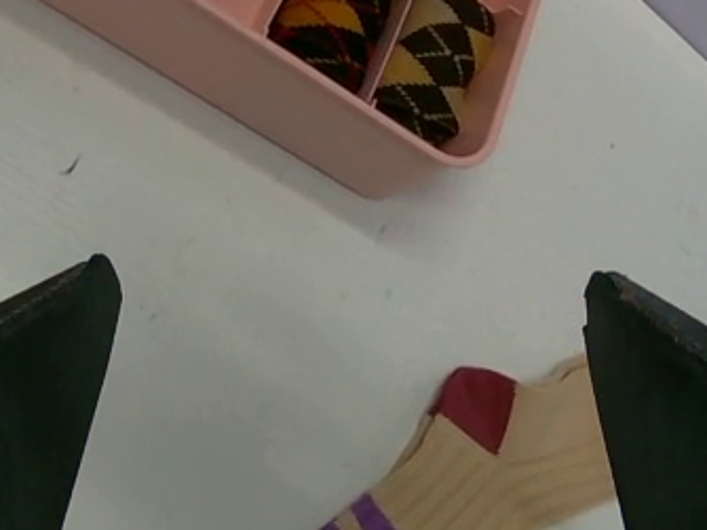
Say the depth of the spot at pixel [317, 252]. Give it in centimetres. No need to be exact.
Approximately 43 cm.
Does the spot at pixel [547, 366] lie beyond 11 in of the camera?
yes
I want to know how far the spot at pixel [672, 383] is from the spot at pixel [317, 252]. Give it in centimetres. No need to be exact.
About 33 cm.
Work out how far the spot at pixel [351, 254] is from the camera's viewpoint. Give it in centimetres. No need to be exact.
I'd say 44 cm.
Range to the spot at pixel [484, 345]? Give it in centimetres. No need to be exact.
47 cm, roughly.
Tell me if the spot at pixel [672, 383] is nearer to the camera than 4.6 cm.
no
